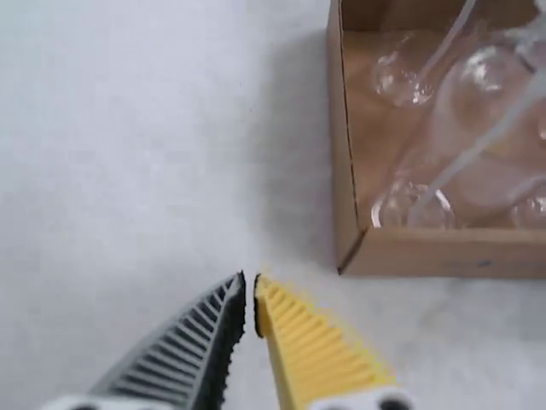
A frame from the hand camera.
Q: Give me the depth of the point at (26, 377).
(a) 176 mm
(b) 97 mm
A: a
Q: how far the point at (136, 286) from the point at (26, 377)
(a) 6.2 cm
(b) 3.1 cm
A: a
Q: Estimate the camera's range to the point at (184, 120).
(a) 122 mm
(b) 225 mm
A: b
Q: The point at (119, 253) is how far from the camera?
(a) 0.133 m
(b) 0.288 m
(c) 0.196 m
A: c
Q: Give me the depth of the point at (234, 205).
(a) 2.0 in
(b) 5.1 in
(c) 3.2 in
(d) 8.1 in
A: d
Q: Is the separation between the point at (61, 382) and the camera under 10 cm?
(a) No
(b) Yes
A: a
